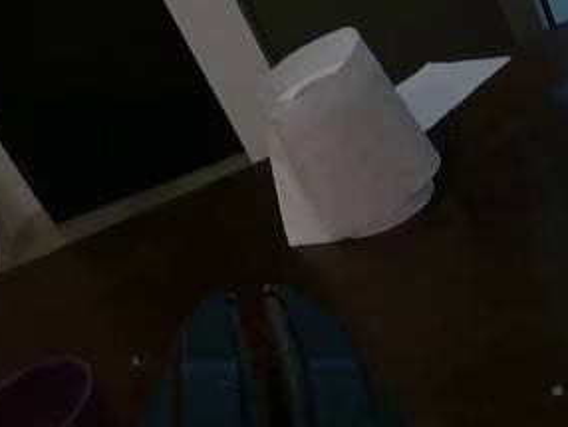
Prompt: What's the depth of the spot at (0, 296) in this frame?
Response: 28.5 inches

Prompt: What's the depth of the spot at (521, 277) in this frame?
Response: 15.8 inches

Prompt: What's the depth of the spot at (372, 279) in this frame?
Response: 18.0 inches

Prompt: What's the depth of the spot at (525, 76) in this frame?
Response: 23.1 inches

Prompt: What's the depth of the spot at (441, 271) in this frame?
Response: 17.2 inches

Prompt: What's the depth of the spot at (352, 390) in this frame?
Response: 3.3 inches

